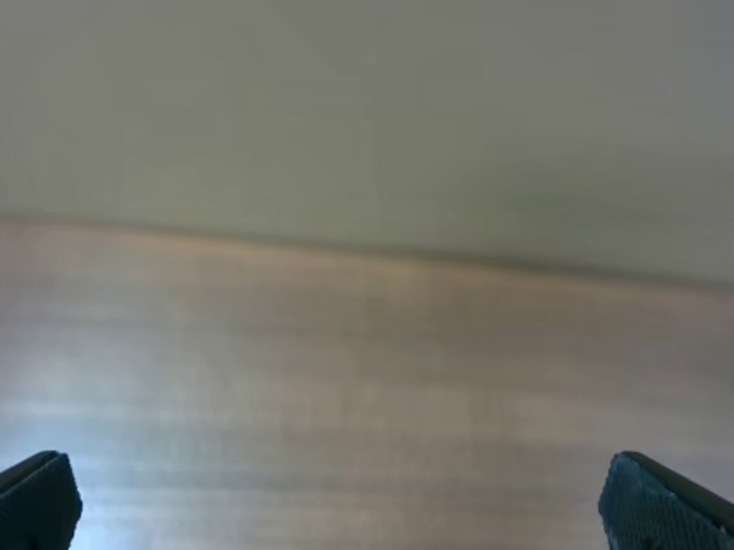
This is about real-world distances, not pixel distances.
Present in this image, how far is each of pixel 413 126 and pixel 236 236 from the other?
23.2 cm

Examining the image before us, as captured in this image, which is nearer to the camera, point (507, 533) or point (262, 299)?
point (507, 533)

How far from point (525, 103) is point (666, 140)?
12.2 cm

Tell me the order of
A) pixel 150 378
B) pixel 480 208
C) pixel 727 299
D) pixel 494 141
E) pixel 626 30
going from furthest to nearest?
1. pixel 727 299
2. pixel 480 208
3. pixel 150 378
4. pixel 494 141
5. pixel 626 30

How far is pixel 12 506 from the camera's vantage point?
0.075 m

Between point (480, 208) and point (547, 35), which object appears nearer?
point (547, 35)

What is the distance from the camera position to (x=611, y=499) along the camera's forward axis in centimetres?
9.5

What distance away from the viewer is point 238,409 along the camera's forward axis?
0.488 meters

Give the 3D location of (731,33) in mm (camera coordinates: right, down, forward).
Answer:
(240, -159, 375)

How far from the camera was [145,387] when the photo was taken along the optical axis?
491 millimetres

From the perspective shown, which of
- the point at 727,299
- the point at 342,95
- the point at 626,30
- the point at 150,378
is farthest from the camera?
the point at 727,299

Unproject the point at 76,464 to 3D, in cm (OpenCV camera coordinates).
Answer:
(-24.1, 15.7, 44.9)

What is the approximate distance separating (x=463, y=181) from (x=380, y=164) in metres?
0.075

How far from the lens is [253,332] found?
0.533 metres

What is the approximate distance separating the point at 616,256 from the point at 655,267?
47 mm

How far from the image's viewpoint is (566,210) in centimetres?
52.5

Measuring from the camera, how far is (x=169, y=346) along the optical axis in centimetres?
51.6

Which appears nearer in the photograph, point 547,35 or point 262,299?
point 547,35

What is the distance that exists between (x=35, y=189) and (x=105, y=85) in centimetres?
17.5

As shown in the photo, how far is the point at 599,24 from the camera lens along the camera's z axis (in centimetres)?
37.5

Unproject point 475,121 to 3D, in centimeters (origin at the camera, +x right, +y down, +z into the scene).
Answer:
(8.5, -12.1, 44.5)

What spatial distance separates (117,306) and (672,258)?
55.7 cm

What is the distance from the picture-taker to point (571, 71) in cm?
40.4
